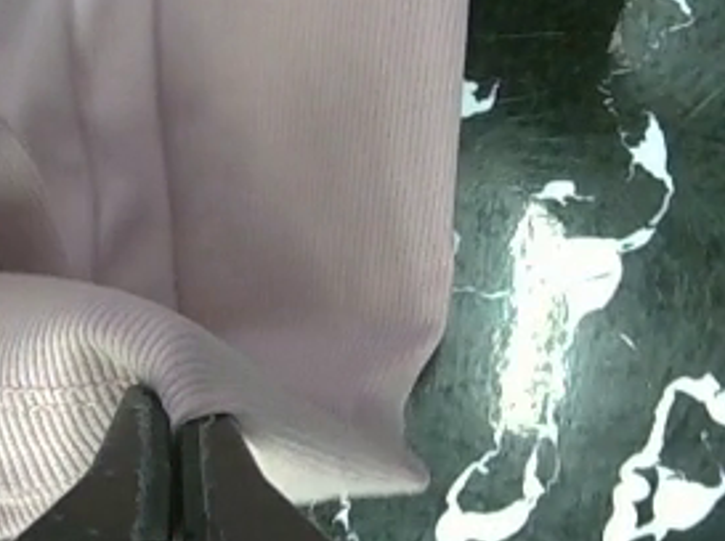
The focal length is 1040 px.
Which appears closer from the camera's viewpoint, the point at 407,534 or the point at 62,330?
the point at 62,330

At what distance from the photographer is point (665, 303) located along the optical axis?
0.240 m

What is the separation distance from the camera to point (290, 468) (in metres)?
0.152

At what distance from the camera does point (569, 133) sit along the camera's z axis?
22.9cm

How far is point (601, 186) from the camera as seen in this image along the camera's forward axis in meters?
0.232

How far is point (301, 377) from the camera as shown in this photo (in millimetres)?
228

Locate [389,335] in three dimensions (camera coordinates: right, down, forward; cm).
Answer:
(0.5, 1.4, 23.0)

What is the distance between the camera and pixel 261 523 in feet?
0.307

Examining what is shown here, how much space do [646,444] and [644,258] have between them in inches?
1.82

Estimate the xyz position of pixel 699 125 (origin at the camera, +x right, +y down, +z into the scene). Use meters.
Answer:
(0.067, -0.029, 0.224)

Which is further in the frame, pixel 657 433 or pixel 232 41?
pixel 657 433

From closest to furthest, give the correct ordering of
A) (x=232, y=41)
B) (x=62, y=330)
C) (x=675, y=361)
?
(x=62, y=330)
(x=232, y=41)
(x=675, y=361)

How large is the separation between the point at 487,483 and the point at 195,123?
11.5 cm

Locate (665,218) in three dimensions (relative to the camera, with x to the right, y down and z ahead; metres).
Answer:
(0.063, -0.011, 0.233)

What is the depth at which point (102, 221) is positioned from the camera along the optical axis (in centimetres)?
22.4

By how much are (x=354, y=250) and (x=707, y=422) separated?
3.56 inches

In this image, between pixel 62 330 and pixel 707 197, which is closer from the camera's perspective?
pixel 62 330

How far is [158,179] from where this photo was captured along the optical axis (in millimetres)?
226

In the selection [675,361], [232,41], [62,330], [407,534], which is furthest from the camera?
[407,534]

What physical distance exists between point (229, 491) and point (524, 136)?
146 mm

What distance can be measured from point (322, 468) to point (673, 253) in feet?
0.356

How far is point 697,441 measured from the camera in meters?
0.251

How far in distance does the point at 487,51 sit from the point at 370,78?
0.026 metres
